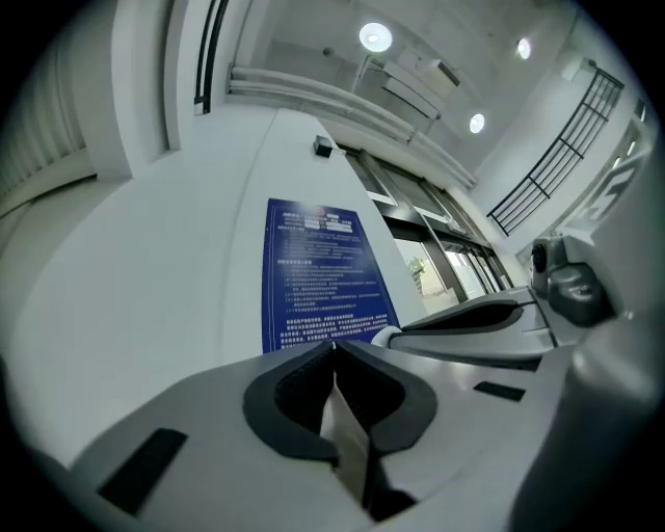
I want to know how far the surface at [463, 182] is from the camera. Answer in feet. Answer in JSON.

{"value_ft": 11.3}

Work out how much farther the surface at [365, 154] lies from the camera than the surface at [418, 273] does. Answer in feet. Answer in JSON.

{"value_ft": 3.7}

Camera distance of the surface at [382, 170]? Answer in feet. Answer in JSON.

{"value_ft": 6.4}

I want to know how far the surface at [259, 142] is from the camera. Answer in feet. Answer in JSON.

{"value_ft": 2.2}

Tell me if the surface at [390, 201] is beyond 2.4 feet from the camera. Answer in JSON.

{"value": true}

Give me the depth of the surface at [449, 170]. Answer in feet. Answer in JSON.

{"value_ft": 10.2}

What is the true 3D distance from the surface at [259, 142] to the surface at [365, 154]? Answer in feet. Answer in JSON.

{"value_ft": 7.2}

